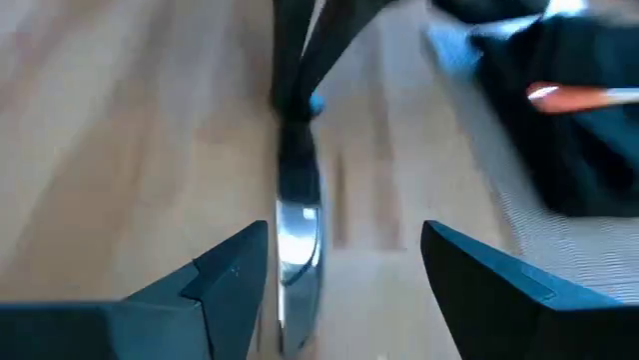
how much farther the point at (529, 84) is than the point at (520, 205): 2 centimetres
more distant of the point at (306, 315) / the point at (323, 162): the point at (323, 162)
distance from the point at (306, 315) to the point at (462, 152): 10 centimetres
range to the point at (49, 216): 11 centimetres
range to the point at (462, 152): 15 centimetres
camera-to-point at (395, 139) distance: 15 centimetres
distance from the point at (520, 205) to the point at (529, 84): 7 centimetres
